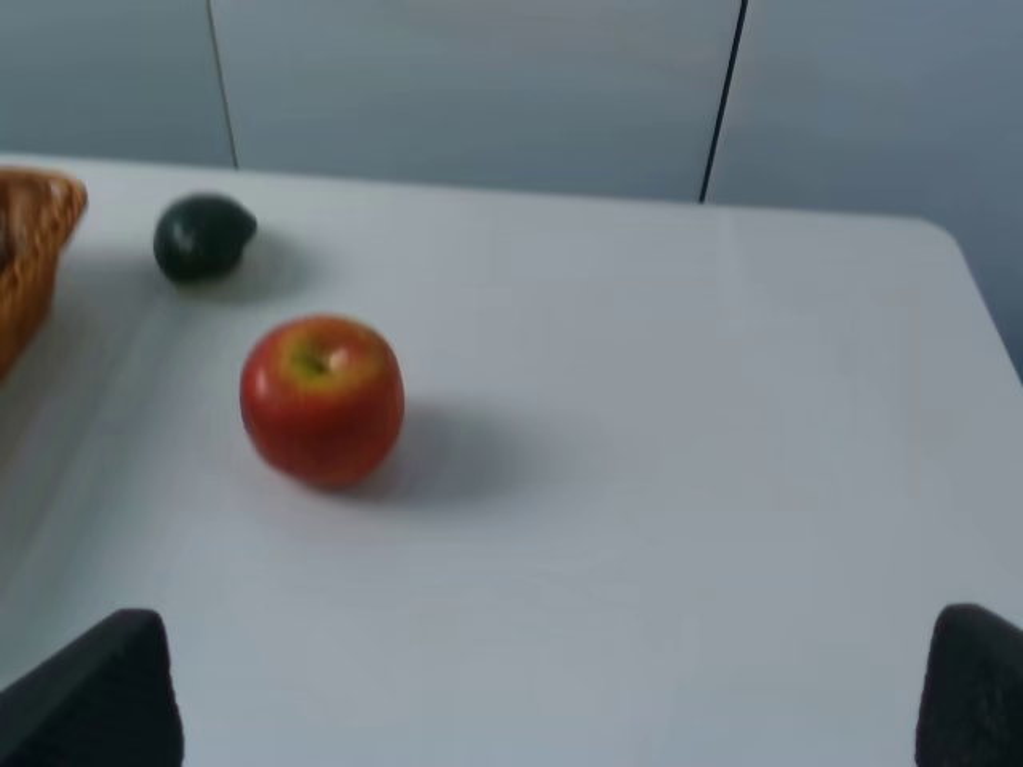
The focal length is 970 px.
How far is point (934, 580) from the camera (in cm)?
47.5
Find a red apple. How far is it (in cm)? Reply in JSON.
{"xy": [322, 398], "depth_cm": 44.6}
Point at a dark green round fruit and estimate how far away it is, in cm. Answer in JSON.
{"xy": [202, 238], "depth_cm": 59.0}
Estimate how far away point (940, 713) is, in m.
0.114
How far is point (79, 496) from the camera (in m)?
0.475
